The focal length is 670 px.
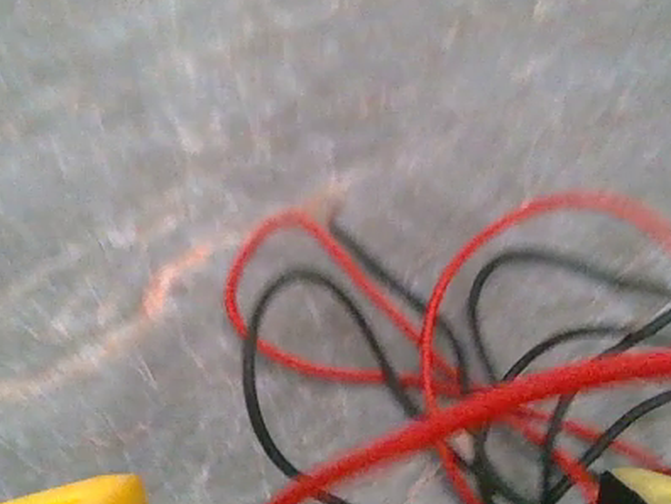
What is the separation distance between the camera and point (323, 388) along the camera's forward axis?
211mm

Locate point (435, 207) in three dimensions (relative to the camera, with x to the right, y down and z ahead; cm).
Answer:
(3.7, -1.7, 24.8)

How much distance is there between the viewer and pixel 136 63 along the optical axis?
0.932 ft

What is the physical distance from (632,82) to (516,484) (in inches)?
7.23

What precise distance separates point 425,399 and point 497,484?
32 millimetres

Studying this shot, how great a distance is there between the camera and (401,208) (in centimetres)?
24.7

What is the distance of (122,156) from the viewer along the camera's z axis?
258 mm

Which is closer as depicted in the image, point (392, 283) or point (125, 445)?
point (125, 445)

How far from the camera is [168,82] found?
0.279m

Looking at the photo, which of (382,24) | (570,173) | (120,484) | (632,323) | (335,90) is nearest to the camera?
(120,484)

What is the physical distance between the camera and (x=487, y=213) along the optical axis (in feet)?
0.809

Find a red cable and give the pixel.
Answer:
(501,403)

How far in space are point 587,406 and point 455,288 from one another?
0.188ft

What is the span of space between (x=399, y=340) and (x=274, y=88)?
12.2 cm

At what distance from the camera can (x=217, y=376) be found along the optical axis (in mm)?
213

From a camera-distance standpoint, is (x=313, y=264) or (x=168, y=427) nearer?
(x=168, y=427)

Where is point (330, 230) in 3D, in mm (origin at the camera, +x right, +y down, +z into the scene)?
(-2, -8, 242)

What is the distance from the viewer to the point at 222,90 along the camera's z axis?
277 mm
